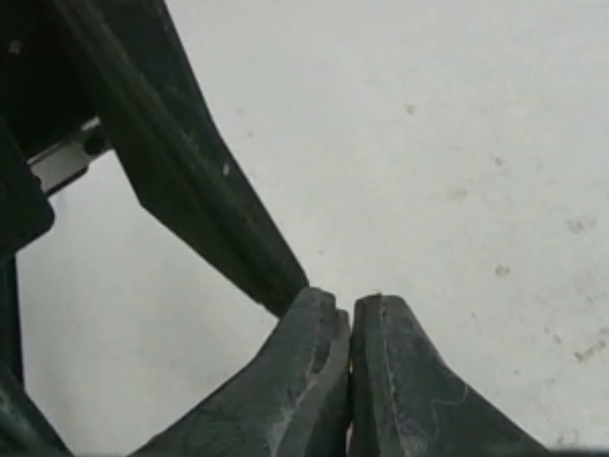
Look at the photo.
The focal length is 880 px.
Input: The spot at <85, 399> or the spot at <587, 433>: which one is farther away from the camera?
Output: the spot at <85, 399>
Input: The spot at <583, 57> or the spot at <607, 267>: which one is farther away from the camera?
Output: the spot at <583, 57>
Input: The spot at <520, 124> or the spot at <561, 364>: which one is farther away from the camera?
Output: the spot at <520, 124>
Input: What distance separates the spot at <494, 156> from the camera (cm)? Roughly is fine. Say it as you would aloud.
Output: forty-eight centimetres
